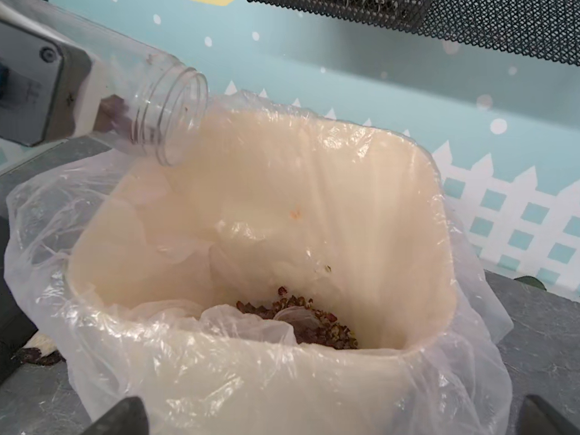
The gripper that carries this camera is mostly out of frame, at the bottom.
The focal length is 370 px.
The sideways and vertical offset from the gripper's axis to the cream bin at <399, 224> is 5 centimeters right and 7 centimeters down.
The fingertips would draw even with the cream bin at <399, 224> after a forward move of 23 centimeters.
